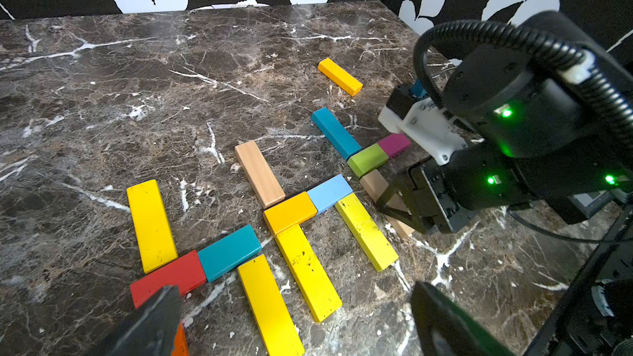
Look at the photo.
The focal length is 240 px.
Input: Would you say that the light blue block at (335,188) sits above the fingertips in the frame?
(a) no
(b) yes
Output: (b)
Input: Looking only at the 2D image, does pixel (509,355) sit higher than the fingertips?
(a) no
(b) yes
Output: (a)
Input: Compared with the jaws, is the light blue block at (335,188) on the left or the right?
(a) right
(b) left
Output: (a)
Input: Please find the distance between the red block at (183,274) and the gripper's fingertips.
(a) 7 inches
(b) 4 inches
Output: (a)
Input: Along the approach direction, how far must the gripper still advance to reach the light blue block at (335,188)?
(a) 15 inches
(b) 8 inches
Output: (b)
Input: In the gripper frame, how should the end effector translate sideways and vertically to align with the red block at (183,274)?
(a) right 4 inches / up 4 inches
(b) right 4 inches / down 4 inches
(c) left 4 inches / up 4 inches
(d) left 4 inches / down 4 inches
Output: (d)
